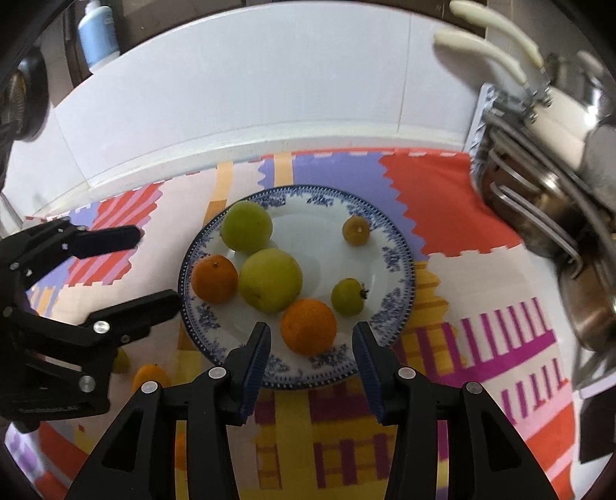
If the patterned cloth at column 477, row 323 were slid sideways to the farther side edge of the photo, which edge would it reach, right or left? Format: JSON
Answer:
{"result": "left"}
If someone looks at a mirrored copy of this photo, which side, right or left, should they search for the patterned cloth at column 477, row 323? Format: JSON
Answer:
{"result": "left"}
